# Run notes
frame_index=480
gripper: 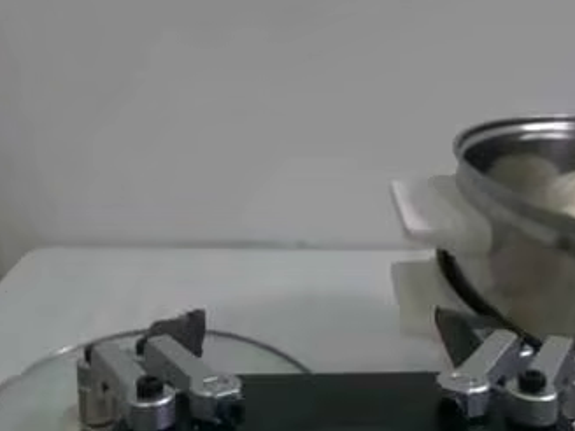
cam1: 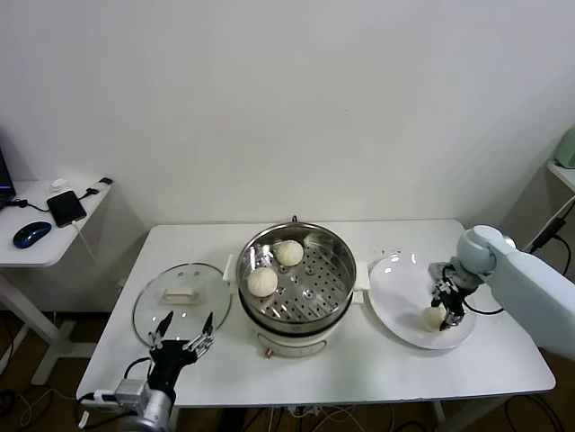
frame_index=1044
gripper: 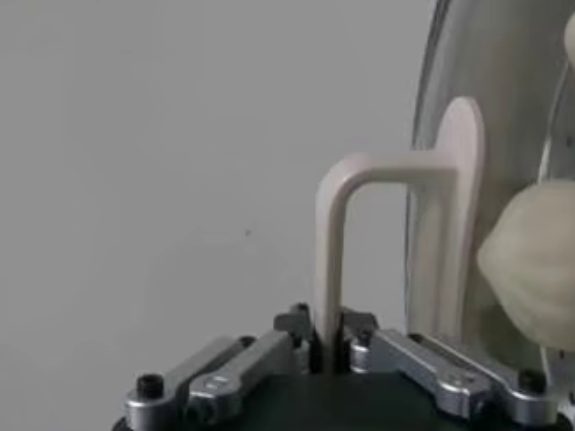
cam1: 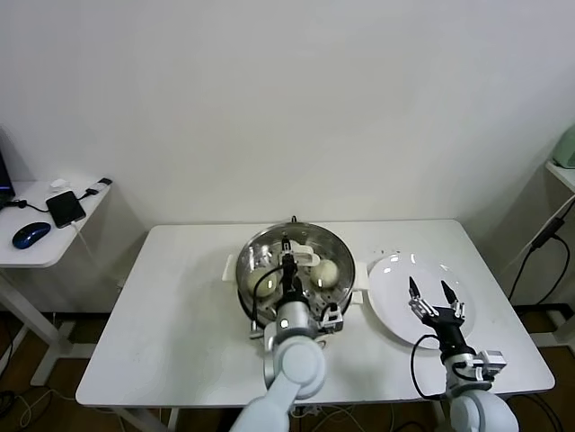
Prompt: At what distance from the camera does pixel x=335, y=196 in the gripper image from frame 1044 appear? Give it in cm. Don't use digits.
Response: Twenty-one centimetres.

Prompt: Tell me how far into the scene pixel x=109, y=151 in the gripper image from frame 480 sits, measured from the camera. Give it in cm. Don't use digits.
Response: Sixty-seven centimetres.

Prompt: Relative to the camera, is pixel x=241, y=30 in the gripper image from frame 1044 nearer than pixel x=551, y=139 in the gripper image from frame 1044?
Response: No.

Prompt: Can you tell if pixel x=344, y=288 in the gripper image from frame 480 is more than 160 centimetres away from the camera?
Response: No.

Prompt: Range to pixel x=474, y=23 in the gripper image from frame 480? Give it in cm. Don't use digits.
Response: Sixty-three centimetres.

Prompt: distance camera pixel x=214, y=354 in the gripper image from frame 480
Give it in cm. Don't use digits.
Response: Fifty-two centimetres.

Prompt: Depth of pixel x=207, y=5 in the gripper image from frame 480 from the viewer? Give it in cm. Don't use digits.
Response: Sixty-two centimetres.

